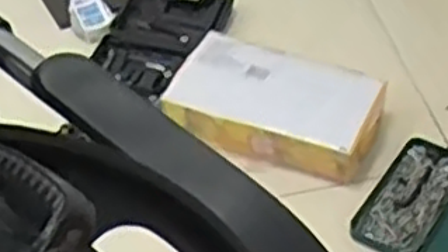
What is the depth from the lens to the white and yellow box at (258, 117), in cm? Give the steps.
Edges: (170, 81), (375, 139)
True size across the line of sight ~ 37.2 cm
Size in the image = sqrt((375 - 170)**2 + (139 - 81)**2) = 213 px
Focal length ~ 820 px
Depth = focal length * true size / size in the image = 820 * 37.2 / 213 = 143.2 cm
